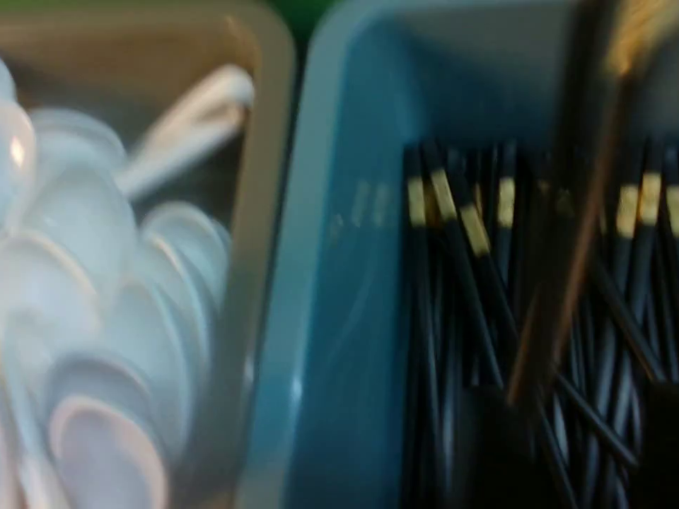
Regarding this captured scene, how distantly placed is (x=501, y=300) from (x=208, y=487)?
4.95 inches

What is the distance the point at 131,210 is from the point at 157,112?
2.68 inches

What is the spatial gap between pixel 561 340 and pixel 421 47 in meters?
0.12

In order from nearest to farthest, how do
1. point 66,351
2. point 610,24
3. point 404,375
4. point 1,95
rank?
point 66,351, point 610,24, point 404,375, point 1,95

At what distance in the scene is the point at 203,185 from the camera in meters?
0.26

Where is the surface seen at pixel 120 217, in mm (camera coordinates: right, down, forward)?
(-75, -13, 221)

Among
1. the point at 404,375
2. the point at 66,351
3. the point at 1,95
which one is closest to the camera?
the point at 66,351

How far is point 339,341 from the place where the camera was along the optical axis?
20.9 cm

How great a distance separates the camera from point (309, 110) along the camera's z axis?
21.8 centimetres

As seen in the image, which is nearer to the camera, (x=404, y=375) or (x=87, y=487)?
(x=87, y=487)

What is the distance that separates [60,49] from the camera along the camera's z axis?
0.27 metres

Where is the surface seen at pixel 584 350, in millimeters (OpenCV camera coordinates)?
(89, 35, 234)

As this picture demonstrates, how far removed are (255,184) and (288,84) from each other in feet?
0.13

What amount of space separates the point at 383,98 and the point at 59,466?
0.16 meters

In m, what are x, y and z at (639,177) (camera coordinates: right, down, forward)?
(0.117, -0.030, 0.252)

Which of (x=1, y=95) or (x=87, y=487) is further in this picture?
(x=1, y=95)

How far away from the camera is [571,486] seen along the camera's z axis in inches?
8.69

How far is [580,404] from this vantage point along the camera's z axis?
0.23 meters

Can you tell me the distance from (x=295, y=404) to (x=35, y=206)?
108 mm

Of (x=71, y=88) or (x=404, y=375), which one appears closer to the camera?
(x=404, y=375)

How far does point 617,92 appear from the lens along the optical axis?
24.1 cm

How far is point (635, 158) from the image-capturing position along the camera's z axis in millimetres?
255

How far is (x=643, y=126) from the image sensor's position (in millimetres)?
254
